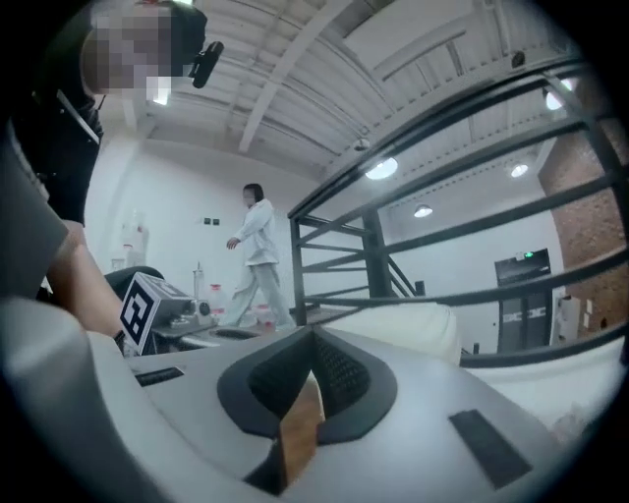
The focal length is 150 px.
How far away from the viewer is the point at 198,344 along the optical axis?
0.113m

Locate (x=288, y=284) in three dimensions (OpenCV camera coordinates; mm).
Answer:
(-430, 578, 2422)

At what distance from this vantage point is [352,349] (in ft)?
0.243

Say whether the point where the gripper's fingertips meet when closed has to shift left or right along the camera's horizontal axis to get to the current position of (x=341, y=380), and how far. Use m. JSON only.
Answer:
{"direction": "right", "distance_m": 0.023}

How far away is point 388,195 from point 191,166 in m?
2.918

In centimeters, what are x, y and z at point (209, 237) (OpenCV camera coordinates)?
(-150.7, -18.0, 189.3)

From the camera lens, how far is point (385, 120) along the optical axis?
7.063ft

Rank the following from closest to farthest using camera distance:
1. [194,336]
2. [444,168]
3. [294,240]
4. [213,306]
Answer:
1. [194,336]
2. [444,168]
3. [294,240]
4. [213,306]

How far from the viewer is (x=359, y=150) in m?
2.239

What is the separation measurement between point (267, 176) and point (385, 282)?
8.952 ft

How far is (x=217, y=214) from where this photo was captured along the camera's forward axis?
2.021 metres

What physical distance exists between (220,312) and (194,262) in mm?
774

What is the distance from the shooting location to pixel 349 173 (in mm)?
644

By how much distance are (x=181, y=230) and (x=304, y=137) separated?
273.5cm

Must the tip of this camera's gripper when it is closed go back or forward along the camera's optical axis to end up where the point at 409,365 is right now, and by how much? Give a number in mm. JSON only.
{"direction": "back", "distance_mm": 55}

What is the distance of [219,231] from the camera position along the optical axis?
199.4 cm

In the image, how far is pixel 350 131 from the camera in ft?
8.057

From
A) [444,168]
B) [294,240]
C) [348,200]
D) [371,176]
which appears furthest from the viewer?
[348,200]

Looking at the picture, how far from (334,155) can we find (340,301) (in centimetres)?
345.7

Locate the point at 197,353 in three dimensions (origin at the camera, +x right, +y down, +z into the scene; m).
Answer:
(-0.064, 0.057, 0.059)

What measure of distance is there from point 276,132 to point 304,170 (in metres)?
1.091

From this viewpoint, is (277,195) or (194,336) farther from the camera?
(277,195)

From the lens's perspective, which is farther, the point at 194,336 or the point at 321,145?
the point at 321,145

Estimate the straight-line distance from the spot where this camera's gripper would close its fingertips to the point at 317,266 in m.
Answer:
0.719

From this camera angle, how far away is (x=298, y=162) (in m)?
3.225

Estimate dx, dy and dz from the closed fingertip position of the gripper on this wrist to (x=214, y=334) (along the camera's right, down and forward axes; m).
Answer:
(-0.115, 0.051, 0.042)

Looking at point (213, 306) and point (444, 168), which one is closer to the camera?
point (444, 168)
